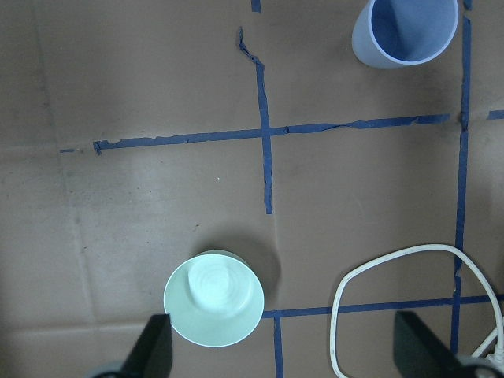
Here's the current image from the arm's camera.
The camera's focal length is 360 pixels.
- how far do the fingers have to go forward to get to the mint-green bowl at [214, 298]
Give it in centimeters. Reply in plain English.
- Looks like 30.4 cm.
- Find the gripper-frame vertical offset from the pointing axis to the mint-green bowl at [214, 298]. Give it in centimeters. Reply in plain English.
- You'd move 11.2 cm down.
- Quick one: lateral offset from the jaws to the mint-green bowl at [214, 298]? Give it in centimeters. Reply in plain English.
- Best guess: 6.4 cm to the left.
